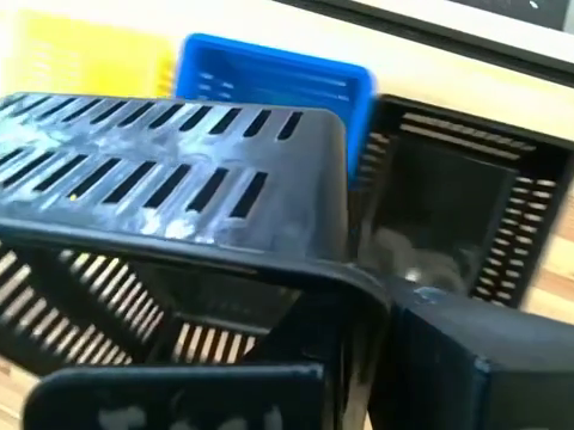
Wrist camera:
Measured from the camera, pixel (x=514, y=190) is 25 cm away.
Pixel (x=368, y=25) appears at a camera distance of 30 cm.
Measured from the camera, pixel (x=480, y=277) sits behind pixel (x=382, y=354) by 20 cm.
In the depth comparison of pixel (x=304, y=335) and pixel (x=555, y=165), the closer one is pixel (x=304, y=335).
In camera coordinates, pixel (x=482, y=196) has a depth of 26 cm.
